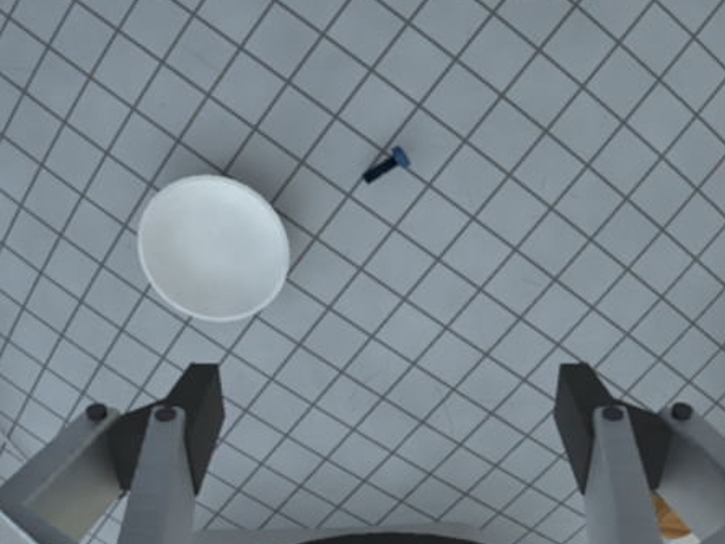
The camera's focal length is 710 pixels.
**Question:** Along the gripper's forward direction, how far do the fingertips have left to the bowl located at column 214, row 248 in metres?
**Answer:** ~0.276 metres

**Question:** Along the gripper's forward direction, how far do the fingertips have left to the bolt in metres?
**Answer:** ~0.269 metres

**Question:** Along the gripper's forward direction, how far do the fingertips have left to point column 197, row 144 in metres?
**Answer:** ~0.279 metres

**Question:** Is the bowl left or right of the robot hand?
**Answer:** left

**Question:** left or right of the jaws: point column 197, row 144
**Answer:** left

